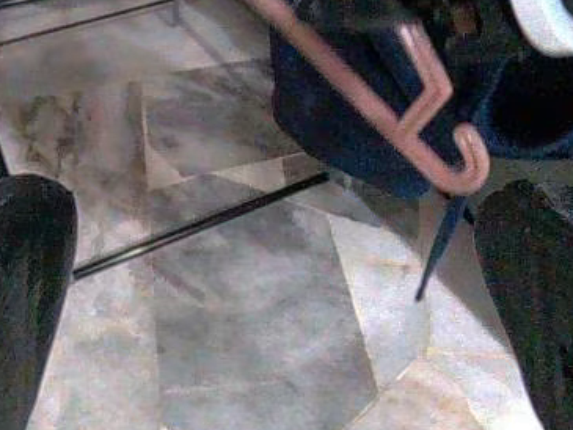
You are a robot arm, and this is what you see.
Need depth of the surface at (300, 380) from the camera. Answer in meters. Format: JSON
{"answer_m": 0.852}
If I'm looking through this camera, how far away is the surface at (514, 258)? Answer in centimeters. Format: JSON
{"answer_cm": 9.3}
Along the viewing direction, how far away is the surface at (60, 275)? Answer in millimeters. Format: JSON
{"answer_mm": 91}
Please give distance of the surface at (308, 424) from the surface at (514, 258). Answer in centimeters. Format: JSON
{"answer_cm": 76.7}
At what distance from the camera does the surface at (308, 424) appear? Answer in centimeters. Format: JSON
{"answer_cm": 81.7}
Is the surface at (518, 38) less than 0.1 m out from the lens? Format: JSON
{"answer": false}
